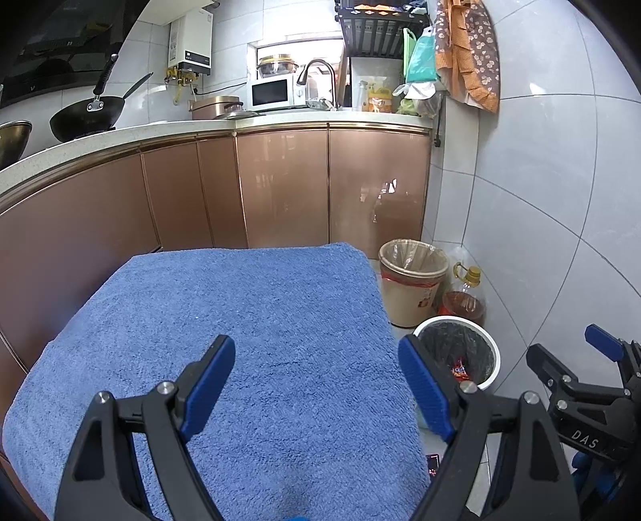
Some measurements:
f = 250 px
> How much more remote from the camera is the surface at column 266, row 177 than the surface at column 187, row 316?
Approx. 76.8 centimeters.
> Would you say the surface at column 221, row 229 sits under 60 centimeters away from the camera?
Nope.
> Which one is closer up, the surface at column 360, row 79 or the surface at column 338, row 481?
The surface at column 338, row 481.
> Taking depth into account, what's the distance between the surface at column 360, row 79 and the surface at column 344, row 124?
Approx. 65.9 centimeters.
